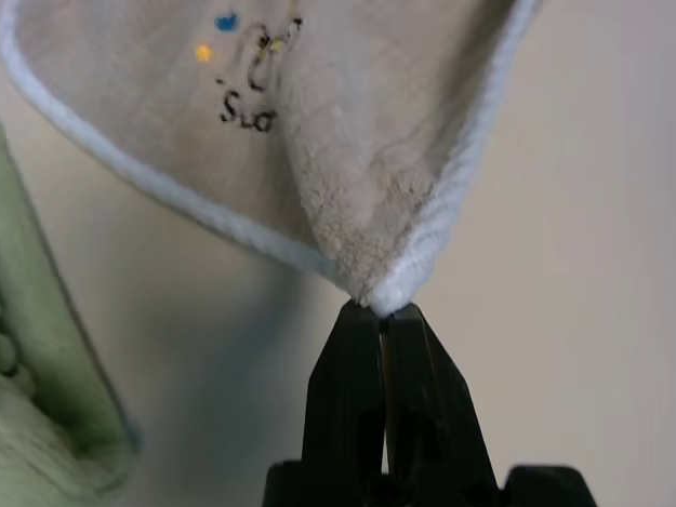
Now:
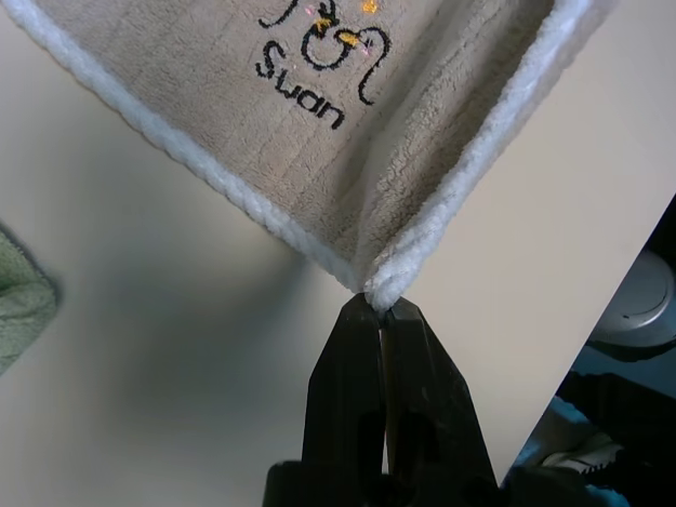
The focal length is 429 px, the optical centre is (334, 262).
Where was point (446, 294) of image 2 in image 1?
hidden
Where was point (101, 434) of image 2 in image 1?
out of view
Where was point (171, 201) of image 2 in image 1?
[252, 370]
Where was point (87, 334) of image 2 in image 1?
[147, 486]
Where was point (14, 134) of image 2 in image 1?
[138, 295]
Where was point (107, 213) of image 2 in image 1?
[195, 373]
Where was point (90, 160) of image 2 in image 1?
[192, 324]
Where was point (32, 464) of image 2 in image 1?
out of view
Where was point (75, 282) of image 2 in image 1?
[150, 433]
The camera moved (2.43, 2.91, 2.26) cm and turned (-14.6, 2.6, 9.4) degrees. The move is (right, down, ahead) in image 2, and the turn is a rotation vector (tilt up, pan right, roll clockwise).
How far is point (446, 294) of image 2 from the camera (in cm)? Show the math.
Match in image 1: hidden, so can't triangulate
Estimated depth ≈ 19.9 cm
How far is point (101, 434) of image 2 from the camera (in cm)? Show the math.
Match in image 1: out of view, so can't triangulate
Estimated depth ≈ 17.0 cm
